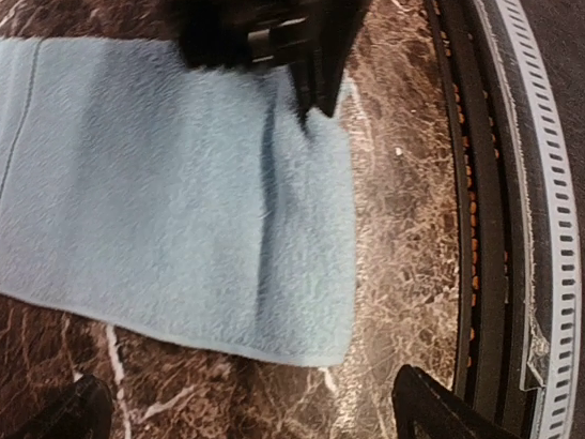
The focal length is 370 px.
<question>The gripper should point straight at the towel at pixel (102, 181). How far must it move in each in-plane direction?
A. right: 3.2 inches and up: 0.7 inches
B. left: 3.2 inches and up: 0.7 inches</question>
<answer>B</answer>
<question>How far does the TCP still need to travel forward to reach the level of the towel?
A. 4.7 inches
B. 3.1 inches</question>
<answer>A</answer>
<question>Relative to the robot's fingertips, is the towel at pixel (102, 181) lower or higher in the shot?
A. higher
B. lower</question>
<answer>A</answer>
